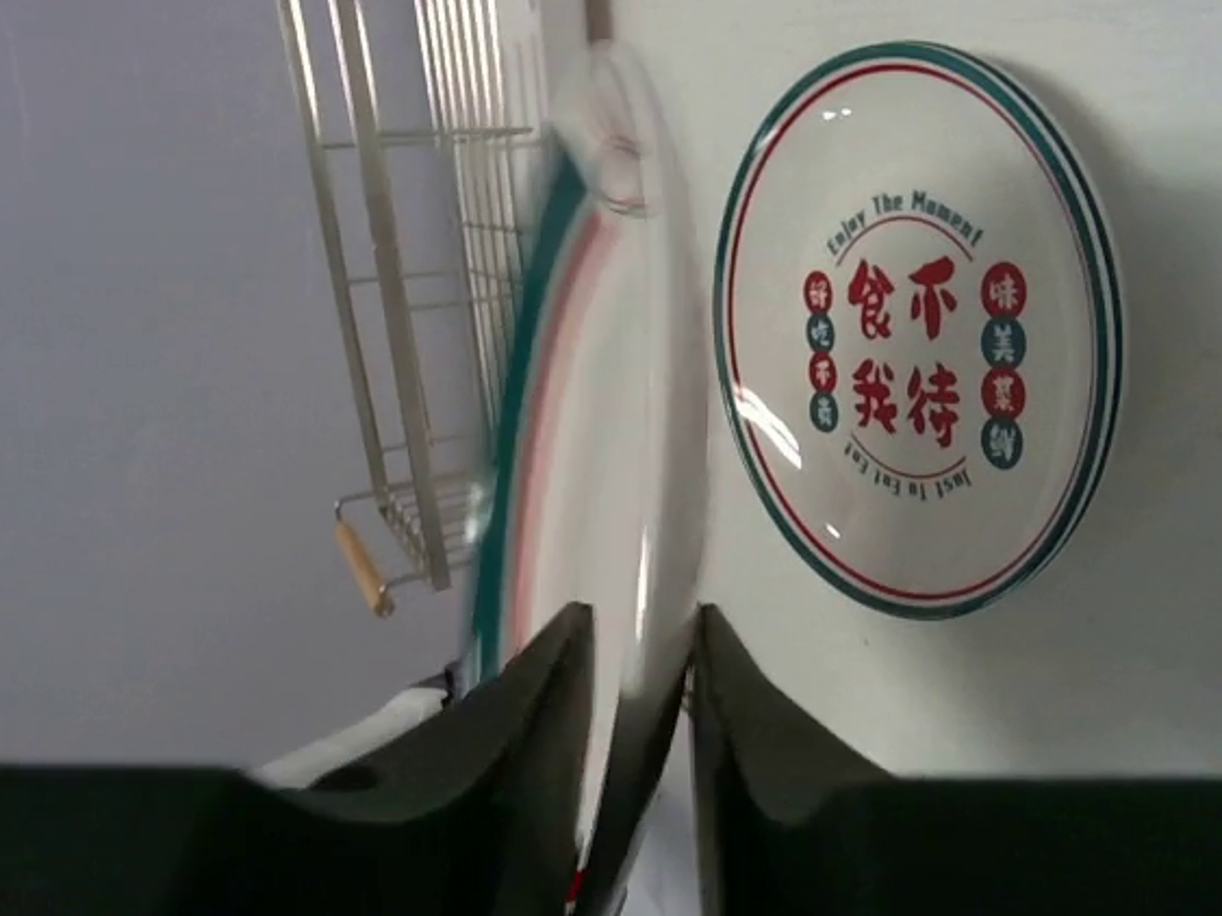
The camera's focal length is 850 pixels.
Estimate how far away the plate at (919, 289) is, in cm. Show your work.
True size ≈ 19.0 cm
Opposite edges: (919, 44), (919, 617)
Size in the image = 617 - 44 = 573 px
Distance from the camera = focal length × true size / size in the image = 850 × 19.0 / 573 = 28.2 cm
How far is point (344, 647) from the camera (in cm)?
94.4
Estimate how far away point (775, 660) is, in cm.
47.1
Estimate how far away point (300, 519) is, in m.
0.867
